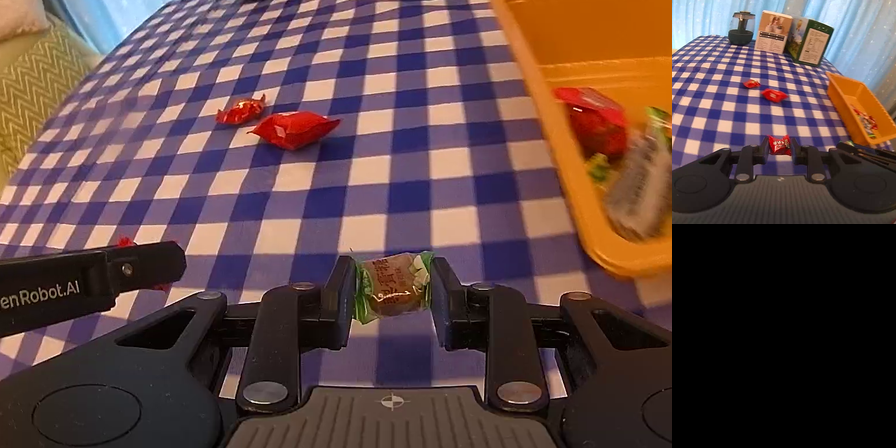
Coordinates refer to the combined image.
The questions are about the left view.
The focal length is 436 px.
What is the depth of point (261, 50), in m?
0.473
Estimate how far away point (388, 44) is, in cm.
42.6
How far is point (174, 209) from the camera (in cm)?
30.6
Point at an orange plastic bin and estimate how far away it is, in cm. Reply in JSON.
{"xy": [613, 35], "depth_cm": 34.0}
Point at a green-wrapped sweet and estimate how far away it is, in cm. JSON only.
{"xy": [392, 286], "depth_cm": 12.7}
